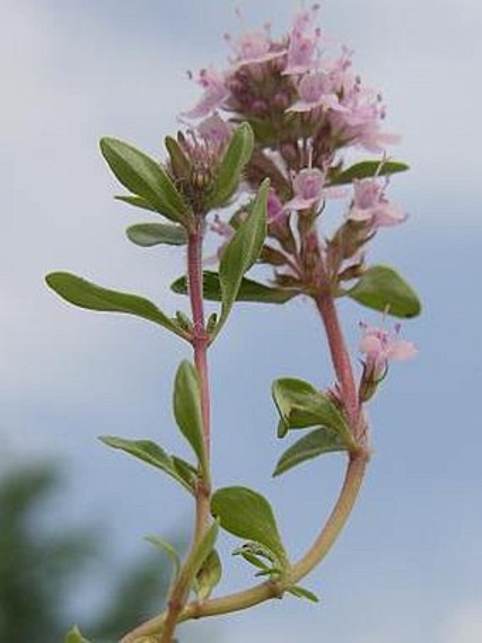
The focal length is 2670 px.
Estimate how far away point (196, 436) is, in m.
0.143
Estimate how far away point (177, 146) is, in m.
0.152
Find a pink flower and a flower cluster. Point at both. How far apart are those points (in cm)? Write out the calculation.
Pink flower: at (302, 43), depth ≈ 17.2 cm
Flower cluster: at (308, 161), depth ≈ 16.7 cm
Offset across the image ≈ 0.8 cm
Depth offset = 17.2 - 16.7 = 0.5 cm
Straight-line distance = √(offset across the image² + depth offset²) = √(0.8² + 0.5²) = 0.9 cm
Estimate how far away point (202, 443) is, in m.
0.143
